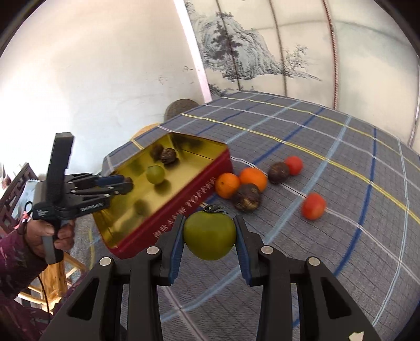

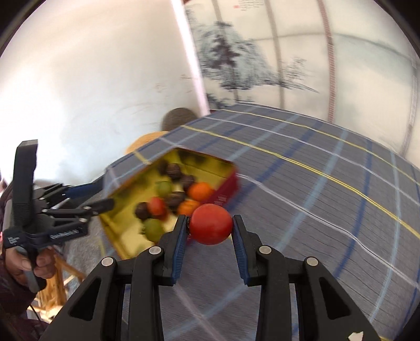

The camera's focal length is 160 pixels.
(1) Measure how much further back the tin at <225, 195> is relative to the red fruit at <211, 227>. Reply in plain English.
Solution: The tin at <225, 195> is more remote from the camera than the red fruit at <211, 227> by 0.156 m.
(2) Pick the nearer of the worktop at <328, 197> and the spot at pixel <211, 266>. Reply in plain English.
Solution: For the worktop at <328, 197> versus the spot at pixel <211, 266>, closer to the camera is the spot at pixel <211, 266>.
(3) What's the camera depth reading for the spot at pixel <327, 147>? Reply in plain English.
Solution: Relative to the camera, the spot at pixel <327, 147> sits at a depth of 0.341 m.
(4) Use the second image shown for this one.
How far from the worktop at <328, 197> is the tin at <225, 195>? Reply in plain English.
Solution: In the real scene, the tin at <225, 195> and the worktop at <328, 197> are separated by 0.192 m, point to point.
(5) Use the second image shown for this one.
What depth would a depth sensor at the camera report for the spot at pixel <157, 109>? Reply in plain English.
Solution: The camera is separated from the spot at pixel <157, 109> by 1.578 m.
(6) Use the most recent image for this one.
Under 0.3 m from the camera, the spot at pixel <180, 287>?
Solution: yes
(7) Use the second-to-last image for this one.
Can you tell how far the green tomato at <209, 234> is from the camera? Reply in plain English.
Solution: Relative to the camera, the green tomato at <209, 234> sits at a depth of 0.091 m.
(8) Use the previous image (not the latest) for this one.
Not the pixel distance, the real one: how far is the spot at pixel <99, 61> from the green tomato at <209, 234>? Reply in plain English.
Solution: The real-world distance between the spot at pixel <99, 61> and the green tomato at <209, 234> is approximately 1.762 m.
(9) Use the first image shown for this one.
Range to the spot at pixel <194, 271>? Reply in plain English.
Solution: The distance from the camera to the spot at pixel <194, 271> is 0.164 m.
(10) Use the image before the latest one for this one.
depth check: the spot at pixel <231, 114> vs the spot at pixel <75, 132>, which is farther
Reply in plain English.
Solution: Of the two, the spot at pixel <231, 114> and the spot at pixel <75, 132>, the farther is the spot at pixel <75, 132>.
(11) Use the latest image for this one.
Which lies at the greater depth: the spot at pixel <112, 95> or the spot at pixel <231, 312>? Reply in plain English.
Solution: Comparing the spot at pixel <112, 95> with the spot at pixel <231, 312>, the object at greater depth is the spot at pixel <112, 95>.
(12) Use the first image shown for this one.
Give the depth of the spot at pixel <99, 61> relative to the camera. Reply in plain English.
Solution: Measured from the camera, the spot at pixel <99, 61> is 0.951 m away.
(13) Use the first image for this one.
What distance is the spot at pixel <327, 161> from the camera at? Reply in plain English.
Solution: Relative to the camera, the spot at pixel <327, 161> sits at a depth of 0.240 m.
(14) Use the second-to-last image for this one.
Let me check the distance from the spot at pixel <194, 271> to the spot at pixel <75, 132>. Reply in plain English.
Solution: The distance of the spot at pixel <194, 271> from the spot at pixel <75, 132> is about 1.731 m.
